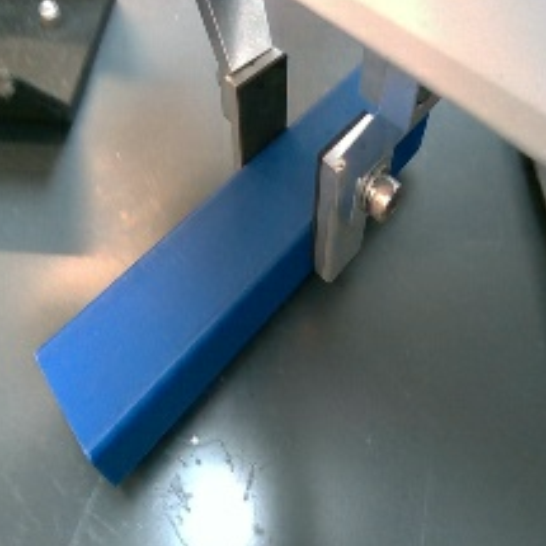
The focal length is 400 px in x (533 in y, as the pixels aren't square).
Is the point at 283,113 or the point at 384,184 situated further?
the point at 283,113

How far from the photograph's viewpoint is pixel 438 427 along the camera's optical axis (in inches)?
5.03

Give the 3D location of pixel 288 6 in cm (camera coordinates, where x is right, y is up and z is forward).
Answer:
(0.9, 11.2, 22.5)

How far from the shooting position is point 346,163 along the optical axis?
12.0 cm

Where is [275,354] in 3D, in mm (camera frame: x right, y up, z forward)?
(1, -21, 138)

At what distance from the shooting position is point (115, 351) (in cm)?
12.0

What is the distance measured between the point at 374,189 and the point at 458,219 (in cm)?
5.8

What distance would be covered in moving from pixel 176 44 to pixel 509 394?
0.636 ft

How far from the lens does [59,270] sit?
0.151 m

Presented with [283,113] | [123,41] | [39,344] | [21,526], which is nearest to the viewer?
[21,526]

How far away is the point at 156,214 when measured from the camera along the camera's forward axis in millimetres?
163

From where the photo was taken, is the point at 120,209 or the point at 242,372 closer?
the point at 242,372

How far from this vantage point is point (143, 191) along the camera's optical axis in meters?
0.168

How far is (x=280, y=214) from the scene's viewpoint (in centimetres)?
14.3

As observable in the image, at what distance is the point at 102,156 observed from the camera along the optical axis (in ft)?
0.576

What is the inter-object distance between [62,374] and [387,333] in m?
0.107

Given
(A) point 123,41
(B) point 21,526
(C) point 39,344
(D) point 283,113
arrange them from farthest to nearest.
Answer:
(A) point 123,41 > (D) point 283,113 > (C) point 39,344 > (B) point 21,526

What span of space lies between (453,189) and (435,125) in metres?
0.030

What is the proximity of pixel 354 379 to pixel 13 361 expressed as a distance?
117 mm

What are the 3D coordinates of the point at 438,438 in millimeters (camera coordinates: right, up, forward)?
(54, -40, 126)

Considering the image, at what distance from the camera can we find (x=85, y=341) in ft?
0.399

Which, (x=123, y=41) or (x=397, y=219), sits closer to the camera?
(x=397, y=219)

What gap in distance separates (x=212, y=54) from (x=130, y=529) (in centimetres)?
16.8
